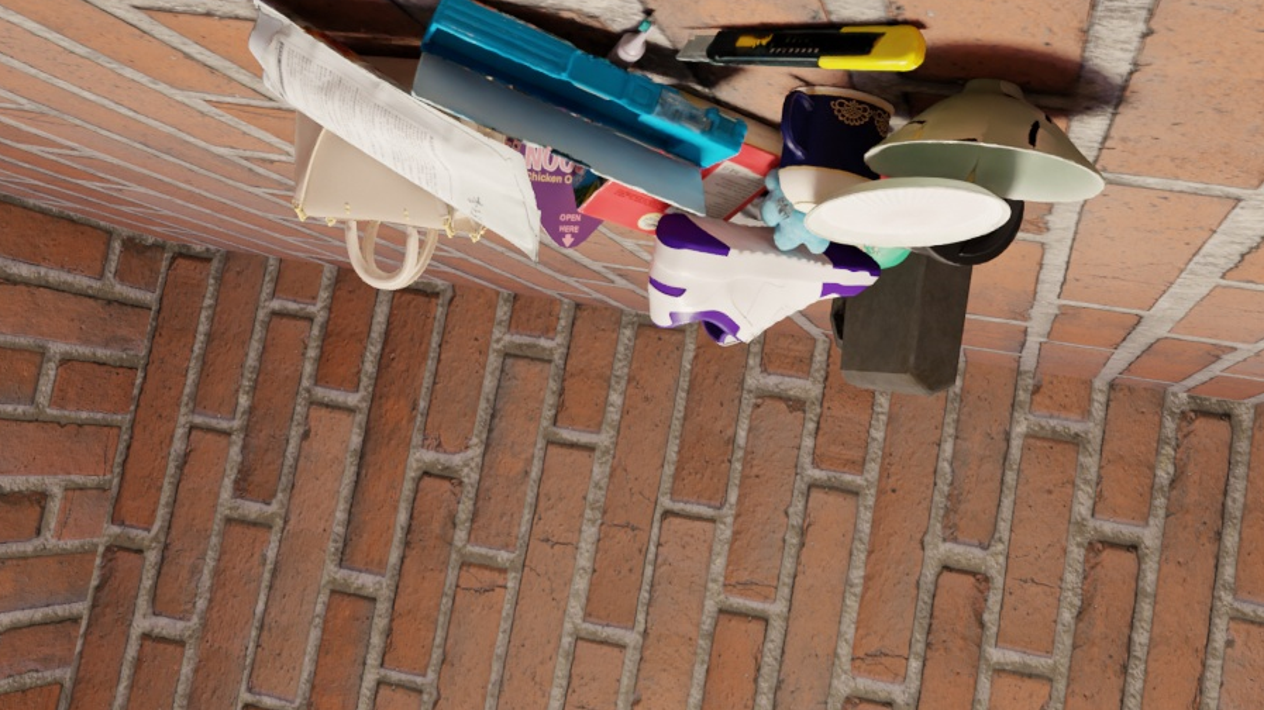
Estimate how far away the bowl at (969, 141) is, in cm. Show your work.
Edges: (872, 148), (1102, 189)
Physical span ≈ 16.8 cm
Span in the image = √((1102 - 872)² + (189 - 148)²) = 234 px
Focal length ≈ 1290 px
Depth = focal length × physical span / span in the image = 1290 × 16.8 / 234 = 92.6 cm
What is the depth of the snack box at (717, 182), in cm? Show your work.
Edges: (579, 210), (779, 134)
Physical span ≈ 19.1 cm
Span in the image = √((779 - 579)² + (210 - 134)²) = 214 px
Depth = focal length × physical span / span in the image = 1290 × 19.1 / 214 = 115.1 cm
